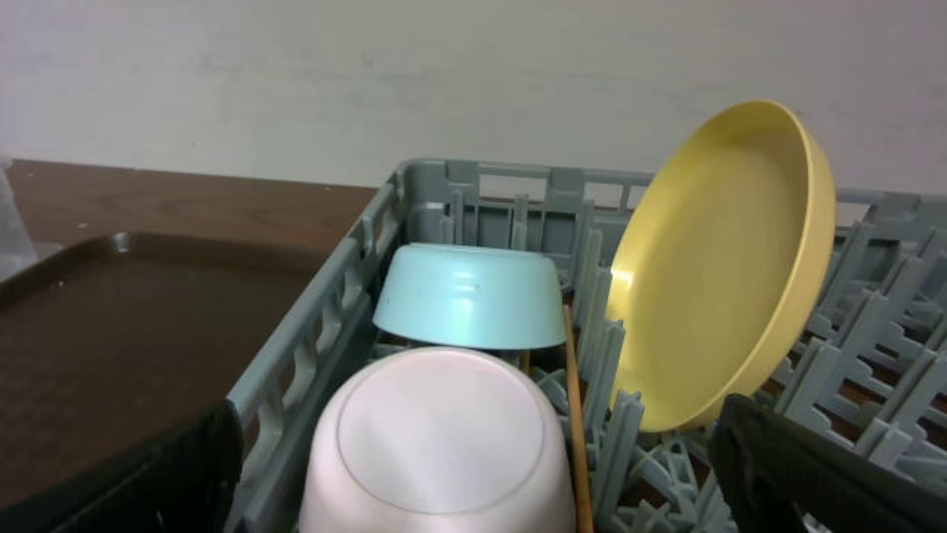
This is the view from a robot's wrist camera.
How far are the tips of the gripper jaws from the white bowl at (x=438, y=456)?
3.5 in.
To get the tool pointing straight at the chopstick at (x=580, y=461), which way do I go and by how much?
Right by 2.4 in, down by 5.3 in.
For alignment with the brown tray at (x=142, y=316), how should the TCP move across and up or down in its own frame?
Left by 10.5 in, down by 5.0 in.
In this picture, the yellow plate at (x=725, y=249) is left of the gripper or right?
Right.
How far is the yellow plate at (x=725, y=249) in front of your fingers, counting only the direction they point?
6.8 in.
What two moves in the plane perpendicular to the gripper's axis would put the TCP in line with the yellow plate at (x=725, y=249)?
Right by 5.6 in, down by 1.2 in.
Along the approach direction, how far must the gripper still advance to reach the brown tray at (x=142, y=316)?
10.2 in.
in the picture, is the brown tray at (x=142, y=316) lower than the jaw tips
No.
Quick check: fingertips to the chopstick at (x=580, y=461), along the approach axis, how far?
4.8 in.
